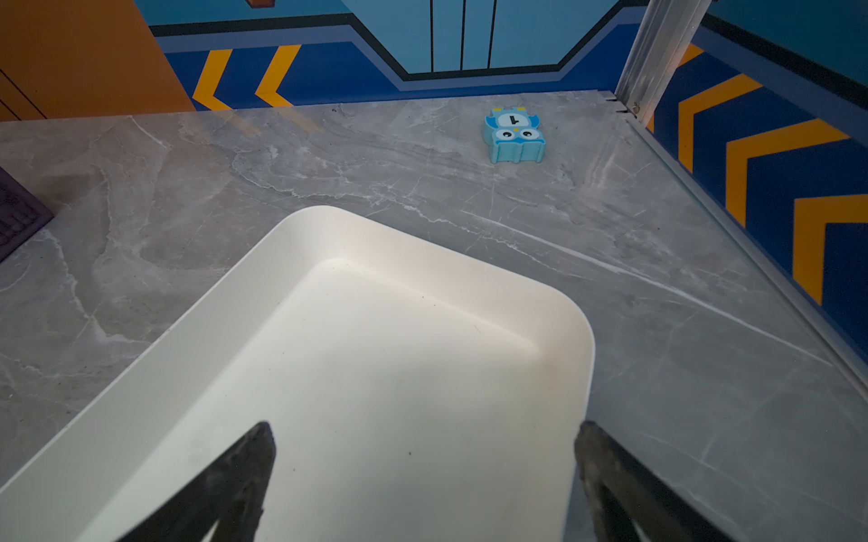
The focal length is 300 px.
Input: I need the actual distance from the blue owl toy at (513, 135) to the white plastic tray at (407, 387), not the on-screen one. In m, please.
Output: 0.234
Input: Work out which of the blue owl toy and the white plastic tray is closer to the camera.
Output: white plastic tray
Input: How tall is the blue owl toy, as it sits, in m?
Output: 0.019
